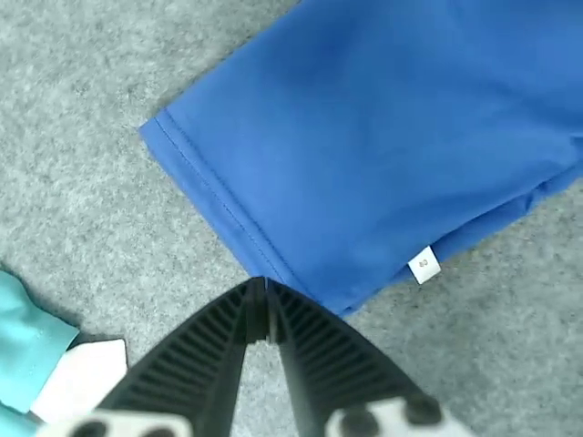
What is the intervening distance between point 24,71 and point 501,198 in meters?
0.260

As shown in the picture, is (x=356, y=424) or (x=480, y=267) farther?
(x=480, y=267)

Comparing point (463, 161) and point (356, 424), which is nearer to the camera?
point (356, 424)

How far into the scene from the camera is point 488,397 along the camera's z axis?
0.245m

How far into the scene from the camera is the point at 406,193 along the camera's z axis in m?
0.220

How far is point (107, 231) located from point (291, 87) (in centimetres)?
13.0

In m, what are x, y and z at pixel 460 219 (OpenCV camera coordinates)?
(0.090, 0.000, 0.219)

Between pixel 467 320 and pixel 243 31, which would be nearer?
pixel 243 31

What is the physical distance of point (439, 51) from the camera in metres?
0.204

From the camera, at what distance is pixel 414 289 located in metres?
0.234

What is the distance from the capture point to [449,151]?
215 mm

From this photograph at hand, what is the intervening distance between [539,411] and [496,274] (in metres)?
0.094

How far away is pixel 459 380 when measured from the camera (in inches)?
9.58

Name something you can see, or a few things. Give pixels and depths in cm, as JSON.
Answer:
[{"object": "tag", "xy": [424, 266], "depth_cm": 22.8}, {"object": "blue shirt", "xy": [383, 137], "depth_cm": 21.5}]

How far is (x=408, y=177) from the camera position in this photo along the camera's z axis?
0.716 feet

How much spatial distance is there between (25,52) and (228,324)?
0.654 feet

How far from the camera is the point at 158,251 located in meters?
0.235

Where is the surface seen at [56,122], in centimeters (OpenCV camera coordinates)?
(-12.6, -5.2, 22.3)
